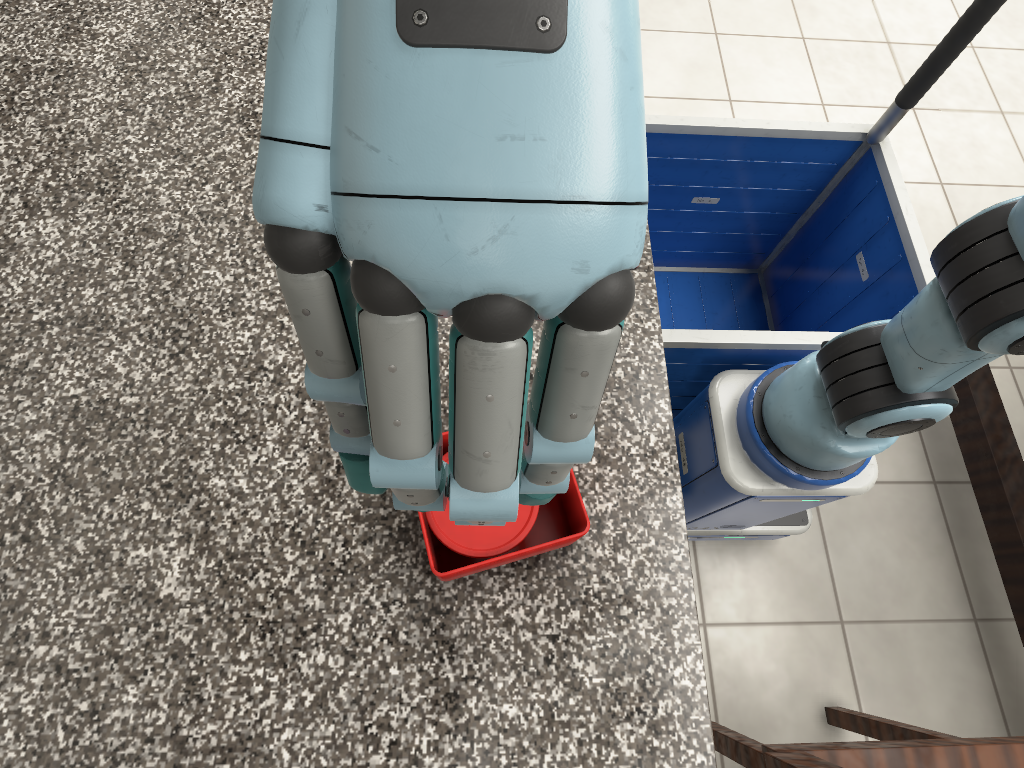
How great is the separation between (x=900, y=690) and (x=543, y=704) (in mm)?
1321

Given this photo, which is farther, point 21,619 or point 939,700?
point 939,700

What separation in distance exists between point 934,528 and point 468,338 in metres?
1.832

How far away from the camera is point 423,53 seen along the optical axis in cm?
11.3

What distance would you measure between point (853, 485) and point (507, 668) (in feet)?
2.161

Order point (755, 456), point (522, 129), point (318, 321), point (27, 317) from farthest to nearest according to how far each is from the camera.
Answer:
point (755, 456) → point (27, 317) → point (318, 321) → point (522, 129)

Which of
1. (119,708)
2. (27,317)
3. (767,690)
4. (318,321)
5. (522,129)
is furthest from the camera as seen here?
(767,690)

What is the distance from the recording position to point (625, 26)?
120mm

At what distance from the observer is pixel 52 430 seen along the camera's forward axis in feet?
1.863

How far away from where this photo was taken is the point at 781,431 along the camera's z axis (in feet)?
2.678

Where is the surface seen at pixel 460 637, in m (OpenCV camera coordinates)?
(-0.047, 0.233, 0.521)

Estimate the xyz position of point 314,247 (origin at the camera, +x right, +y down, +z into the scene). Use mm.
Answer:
(-45, -31, 130)

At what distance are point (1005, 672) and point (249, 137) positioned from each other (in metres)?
1.966

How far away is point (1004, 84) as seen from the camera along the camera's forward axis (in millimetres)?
2193

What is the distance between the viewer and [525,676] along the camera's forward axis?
0.513 meters

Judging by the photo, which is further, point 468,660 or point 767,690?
point 767,690

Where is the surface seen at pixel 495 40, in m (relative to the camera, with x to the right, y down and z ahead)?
(-0.003, -0.068, 0.112)

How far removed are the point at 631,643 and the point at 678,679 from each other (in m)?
0.051

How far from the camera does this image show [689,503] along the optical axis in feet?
3.450

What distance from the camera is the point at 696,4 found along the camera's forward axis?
2253 millimetres

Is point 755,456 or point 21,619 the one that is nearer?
point 21,619

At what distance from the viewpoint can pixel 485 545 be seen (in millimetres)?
493

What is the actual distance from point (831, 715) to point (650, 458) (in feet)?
3.770
